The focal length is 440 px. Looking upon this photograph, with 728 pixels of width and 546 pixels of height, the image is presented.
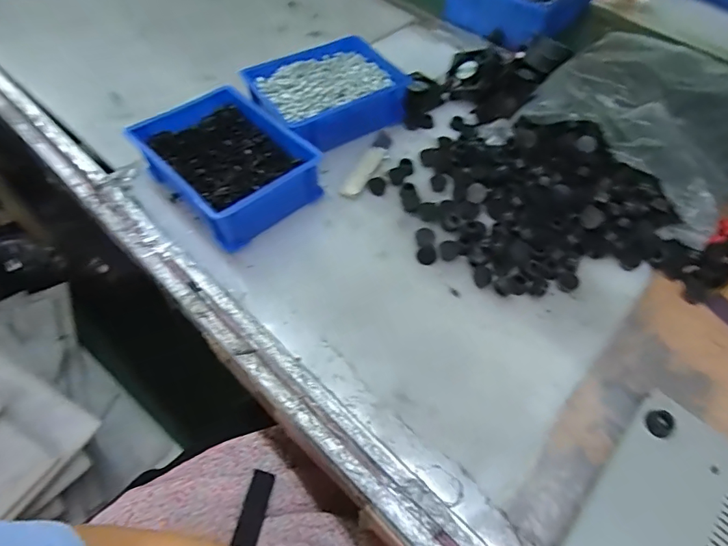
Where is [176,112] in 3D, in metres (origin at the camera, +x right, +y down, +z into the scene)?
(-0.227, -0.198, 0.569)

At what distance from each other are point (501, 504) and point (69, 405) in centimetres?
79.5

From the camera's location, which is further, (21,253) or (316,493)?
(21,253)

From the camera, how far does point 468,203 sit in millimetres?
552

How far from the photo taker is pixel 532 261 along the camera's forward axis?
0.492 meters

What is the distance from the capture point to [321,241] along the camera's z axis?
0.529m

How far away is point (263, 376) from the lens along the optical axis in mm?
435

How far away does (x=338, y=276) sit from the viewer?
0.500m

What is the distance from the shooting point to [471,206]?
0.549m

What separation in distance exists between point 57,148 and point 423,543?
629mm

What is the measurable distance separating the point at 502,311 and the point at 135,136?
1.531 ft

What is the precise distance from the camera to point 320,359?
444 mm

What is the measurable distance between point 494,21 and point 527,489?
2.539 ft

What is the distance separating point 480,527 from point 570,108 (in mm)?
487

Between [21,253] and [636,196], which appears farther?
[21,253]

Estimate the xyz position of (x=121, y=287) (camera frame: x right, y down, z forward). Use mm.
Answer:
(-684, 41, 1341)

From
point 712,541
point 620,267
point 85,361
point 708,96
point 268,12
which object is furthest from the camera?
point 85,361

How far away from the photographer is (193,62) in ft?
3.047

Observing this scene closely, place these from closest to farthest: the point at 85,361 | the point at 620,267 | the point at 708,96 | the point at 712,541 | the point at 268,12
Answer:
the point at 712,541
the point at 620,267
the point at 708,96
the point at 268,12
the point at 85,361

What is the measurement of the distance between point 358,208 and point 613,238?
0.315 m

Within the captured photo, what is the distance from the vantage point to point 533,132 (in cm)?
57.5

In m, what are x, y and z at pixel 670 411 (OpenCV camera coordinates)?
(0.285, 0.128, 0.380)

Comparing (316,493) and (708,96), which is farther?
(708,96)
